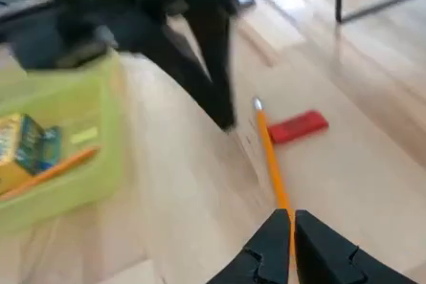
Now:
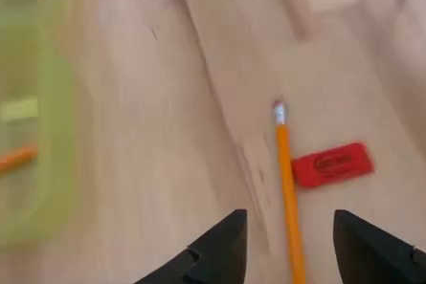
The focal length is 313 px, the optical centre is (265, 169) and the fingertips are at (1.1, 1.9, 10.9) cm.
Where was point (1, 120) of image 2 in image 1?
[72, 143]
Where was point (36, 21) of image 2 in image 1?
[99, 82]
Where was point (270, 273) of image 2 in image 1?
[261, 198]
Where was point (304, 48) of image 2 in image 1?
[273, 70]
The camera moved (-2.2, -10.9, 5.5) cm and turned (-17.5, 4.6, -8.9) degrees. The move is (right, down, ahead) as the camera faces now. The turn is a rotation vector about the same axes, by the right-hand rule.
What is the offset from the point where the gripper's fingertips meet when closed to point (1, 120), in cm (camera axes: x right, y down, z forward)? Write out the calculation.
Same point in image 1: (72, 143)
Lens distortion: small
Corrected for the turn = (72, 143) rotated by (17.5, -4.6, 8.9) degrees = (30, -1)
Disparity in y = -1 - 120 = -121 px
Pixels from centre = -1 - 169 = -170 px
Depth = (focal length * move down - pixels from centre * move ahead) / disparity = (313 * (-10.9) - (-170) * 5.5) / (-121) = (-3411.7 - (-935)) / (-121) = -2476.7 / (-121) = 20.5 cm
Right of the camera: about -17.5 cm
Down from the camera: about -3.3 cm
From the fingertips = (right, down, depth) - fingertips = (-17.5, -3.3, 20.5) - (1.1, 1.9, 10.9) = (-18.6, -5.2, 9.6) cm
Between the fingers? no
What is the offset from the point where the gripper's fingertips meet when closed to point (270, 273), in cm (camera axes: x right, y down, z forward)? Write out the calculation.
Same point in image 1: (261, 198)
Lens distortion: small
Corrected for the turn = (261, 198) rotated by (17.5, -4.6, 8.9) degrees = (238, 99)
Disparity in y = 99 - 273 = -174 px
Pixels from centre = 99 - 169 = -70 px
Depth = (focal length * move down - pixels from centre * move ahead) / disparity = (313 * (-10.9) - (-70) * 5.5) / (-174) = (-3411.7 - (-385)) / (-174) = -3026.7 / (-174) = 17.4 cm
Right of the camera = (x - centre x) * depth / focal length = (270 - 265) * 17.4 / 313 = 0.3 cm
Down from the camera = (y - centre y) * depth / focal length = (273 - 169) * 17.4 / 313 = 5.8 cm
From the fingertips = (right, down, depth) - fingertips = (0.3, 5.8, 17.4) - (1.1, 1.9, 10.9) = (-0.8, 3.9, 6.5) cm
Between the fingers? no
